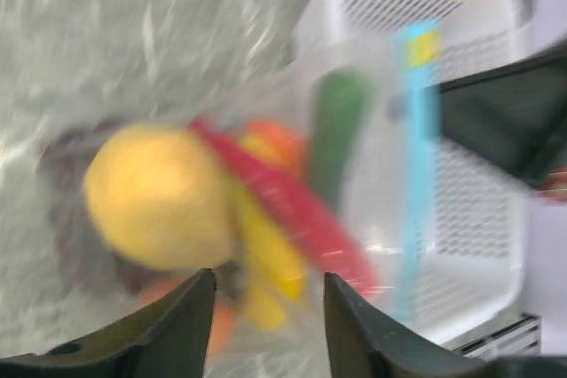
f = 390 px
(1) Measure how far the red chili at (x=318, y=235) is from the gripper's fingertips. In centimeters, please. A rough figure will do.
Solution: 6 centimeters.
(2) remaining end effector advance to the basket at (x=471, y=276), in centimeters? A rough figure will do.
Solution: 18 centimeters.
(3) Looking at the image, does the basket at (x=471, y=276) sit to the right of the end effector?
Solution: Yes.
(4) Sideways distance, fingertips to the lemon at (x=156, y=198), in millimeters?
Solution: 65 millimeters left.
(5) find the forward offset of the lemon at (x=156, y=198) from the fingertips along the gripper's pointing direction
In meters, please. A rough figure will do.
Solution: 0.07 meters.
